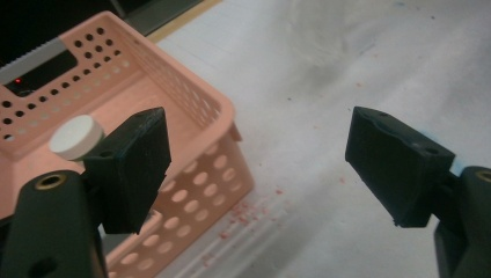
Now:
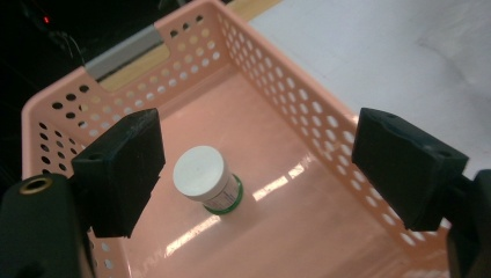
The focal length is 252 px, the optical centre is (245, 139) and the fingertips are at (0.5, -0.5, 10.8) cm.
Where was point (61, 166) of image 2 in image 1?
out of view
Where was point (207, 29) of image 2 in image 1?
[110, 40]
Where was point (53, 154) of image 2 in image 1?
out of view
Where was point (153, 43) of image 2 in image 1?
[58, 52]
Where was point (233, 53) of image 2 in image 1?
[140, 62]
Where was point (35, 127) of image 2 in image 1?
out of view
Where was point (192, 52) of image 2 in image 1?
[101, 60]
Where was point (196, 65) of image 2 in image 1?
[107, 72]
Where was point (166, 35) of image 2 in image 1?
[70, 44]
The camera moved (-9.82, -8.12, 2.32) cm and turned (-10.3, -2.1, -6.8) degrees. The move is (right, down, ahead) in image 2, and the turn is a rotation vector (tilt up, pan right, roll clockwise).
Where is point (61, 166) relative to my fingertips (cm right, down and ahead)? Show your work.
In image 1: out of view, so can't triangulate
Depth ≈ 22.5 cm
Right of the camera ≈ -16.6 cm
Down from the camera ≈ 2.4 cm
Offset = (right, down, depth) − fingertips = (-16.6, 2.4, 22.5) − (0.5, -0.5, 10.8) = (-17.1, 2.9, 11.7) cm
Would the fingertips close on that exact spot? no
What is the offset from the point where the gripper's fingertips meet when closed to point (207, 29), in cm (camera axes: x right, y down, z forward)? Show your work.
In image 1: (110, 40)
Lens distortion: small
With the camera's turn undone = (110, 40) rotated by (10.3, 2.1, 6.8) degrees = (125, -31)
Parallax in x = 125 − 207 = -82 px
Pixels from centre = 125 − 245 = -120 px
Depth = (focal length × move right − pixels from centre × move ahead) ÷ parallax = (252 × (-9.82) − (-120) × 2.32) ÷ (-82) = (-2474.64 − (-278.4)) ÷ (-82) = -2196.24 ÷ (-82) = 26.8 cm
Right of the camera = (x − centre x) × depth ÷ focal length = (207 − 245) × 26.8 ÷ 252 = -4.0 cm
Down from the camera = (y − centre y) × depth ÷ focal length = (29 − 139) × 26.8 ÷ 252 = -11.7 cm
Offset = (right, down, depth) − fingertips = (-4.0, -11.7, 26.8) − (0.5, -0.5, 10.8) = (-4.5, -11.2, 16.0) cm
Would the fingertips close on that exact spot? no
